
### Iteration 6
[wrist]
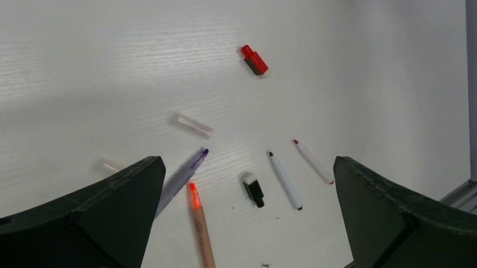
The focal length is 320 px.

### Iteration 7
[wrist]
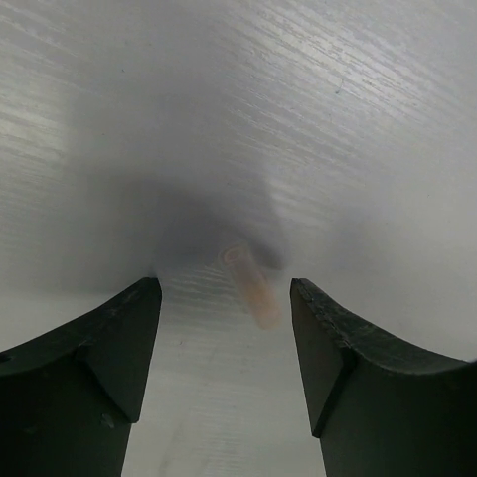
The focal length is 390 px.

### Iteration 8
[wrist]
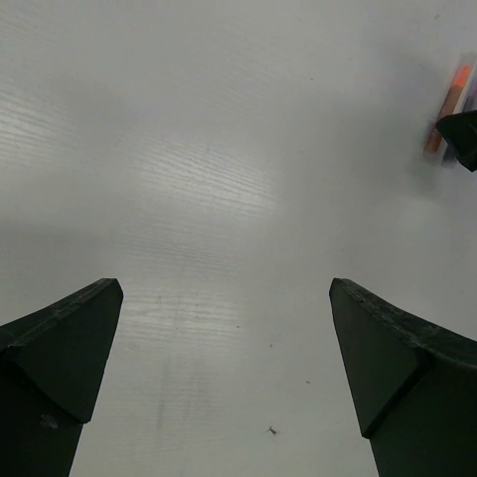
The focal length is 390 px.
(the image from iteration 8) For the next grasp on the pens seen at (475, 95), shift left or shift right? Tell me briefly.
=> The answer is right.
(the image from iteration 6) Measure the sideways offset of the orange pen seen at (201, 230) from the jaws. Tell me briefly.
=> 5.3cm to the left or so.
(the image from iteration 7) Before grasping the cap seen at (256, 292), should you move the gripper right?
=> Yes
